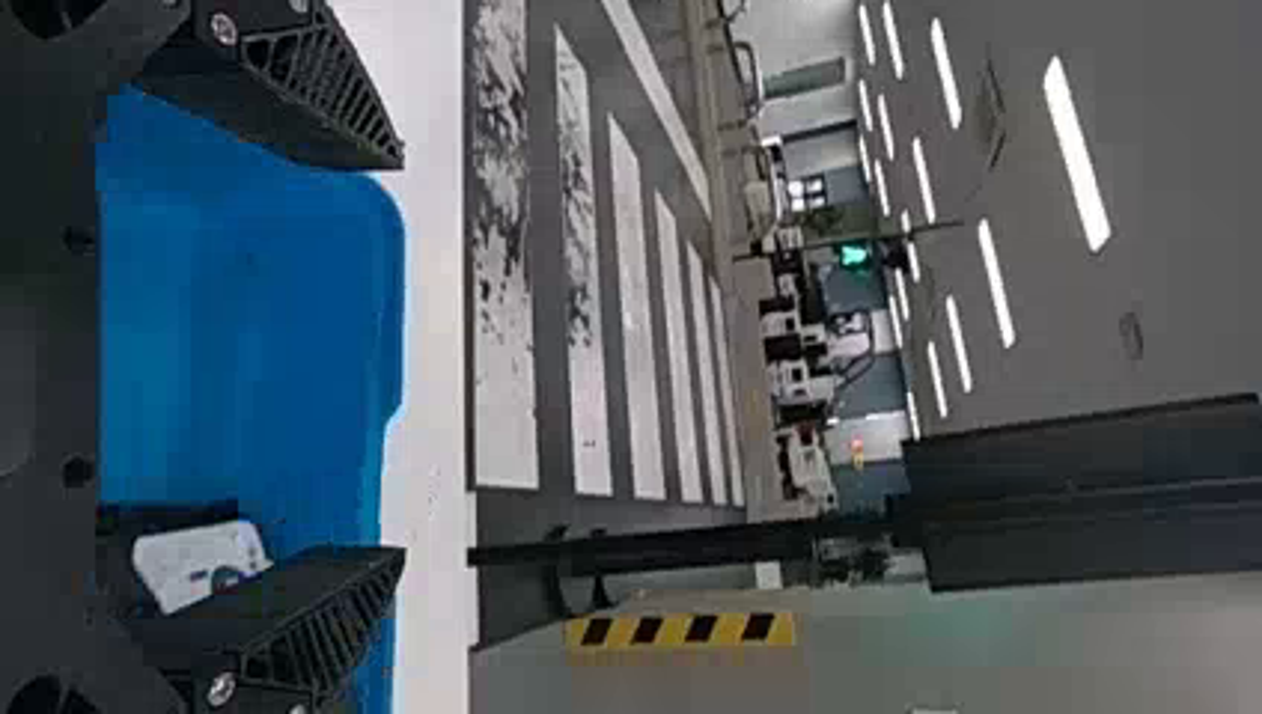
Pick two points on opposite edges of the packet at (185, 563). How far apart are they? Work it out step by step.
Physical span ≈ 4.9 cm
Opposite edges: (145, 579), (258, 534)
Apparent span = √((258 − 145)² + (579 − 534)²) = 122 px
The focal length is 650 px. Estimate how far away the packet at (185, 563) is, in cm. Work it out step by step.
Distance from the camera = focal length × physical span / apparent span = 650 × 4.9 / 122 = 26.1 cm
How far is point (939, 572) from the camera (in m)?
1.392
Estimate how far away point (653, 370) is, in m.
3.896
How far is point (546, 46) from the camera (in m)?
3.003
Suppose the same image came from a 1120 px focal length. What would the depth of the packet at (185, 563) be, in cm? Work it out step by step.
Distance from the camera = focal length × physical span / apparent span = 1120 × 4.9 / 122 = 45.0 cm
